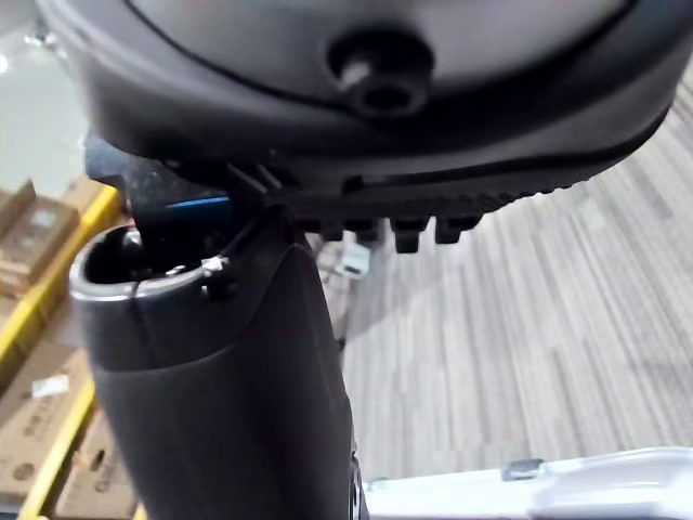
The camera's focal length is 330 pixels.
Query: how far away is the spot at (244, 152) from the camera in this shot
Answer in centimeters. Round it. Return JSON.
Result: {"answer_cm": 6}
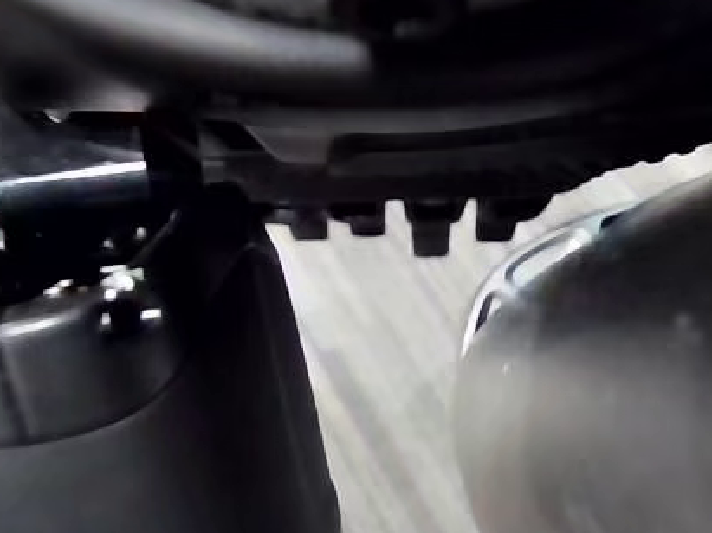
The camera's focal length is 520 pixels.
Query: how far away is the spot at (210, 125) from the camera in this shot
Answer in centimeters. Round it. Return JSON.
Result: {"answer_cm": 6}
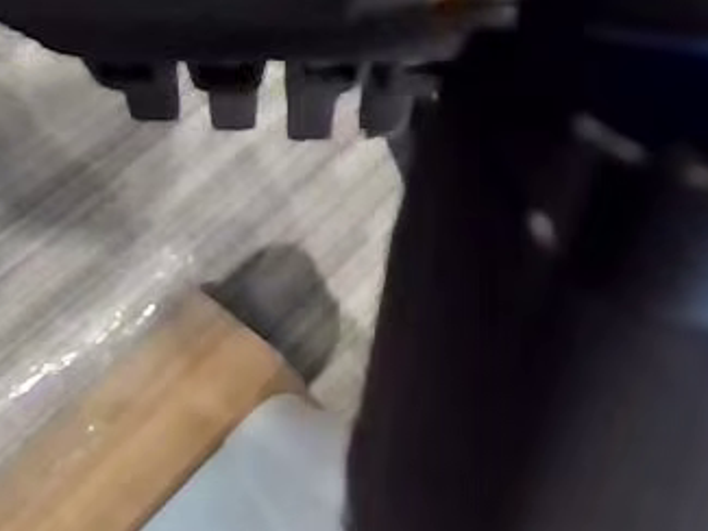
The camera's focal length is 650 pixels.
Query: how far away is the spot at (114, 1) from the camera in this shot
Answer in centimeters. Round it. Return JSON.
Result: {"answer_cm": 5}
